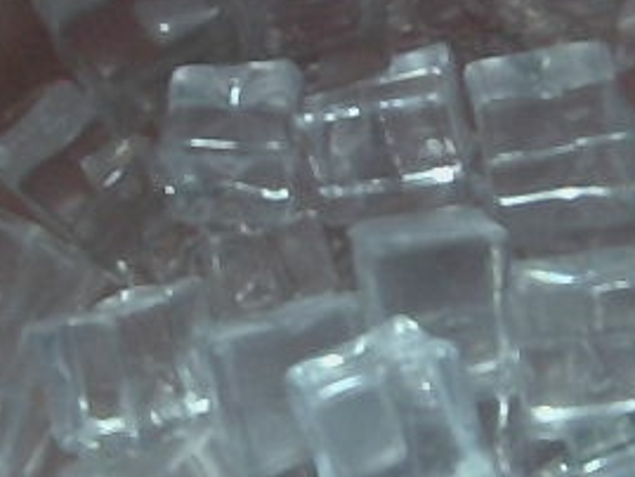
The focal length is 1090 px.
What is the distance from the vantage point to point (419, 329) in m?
0.164

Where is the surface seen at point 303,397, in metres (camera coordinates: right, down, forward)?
(-0.002, 0.023, 0.159)

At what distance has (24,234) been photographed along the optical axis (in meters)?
0.175

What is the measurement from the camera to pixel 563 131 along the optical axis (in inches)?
6.51

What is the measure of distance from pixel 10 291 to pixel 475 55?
0.273 feet

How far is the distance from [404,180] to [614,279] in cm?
3.5

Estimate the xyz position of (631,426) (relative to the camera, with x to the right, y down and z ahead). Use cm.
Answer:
(4.7, 2.8, 16.8)

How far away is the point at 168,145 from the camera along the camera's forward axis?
15.5 cm

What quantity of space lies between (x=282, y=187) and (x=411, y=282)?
24mm

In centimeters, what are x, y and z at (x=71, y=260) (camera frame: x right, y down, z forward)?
(-4.0, 0.4, 17.7)

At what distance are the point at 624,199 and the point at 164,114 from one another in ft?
0.231

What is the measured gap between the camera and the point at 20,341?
17.4 cm

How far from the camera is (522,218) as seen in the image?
0.165 meters

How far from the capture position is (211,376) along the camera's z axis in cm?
16.7

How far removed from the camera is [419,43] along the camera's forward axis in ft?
0.559

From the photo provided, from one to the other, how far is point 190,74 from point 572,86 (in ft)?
0.191

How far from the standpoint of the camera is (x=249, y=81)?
0.509 feet
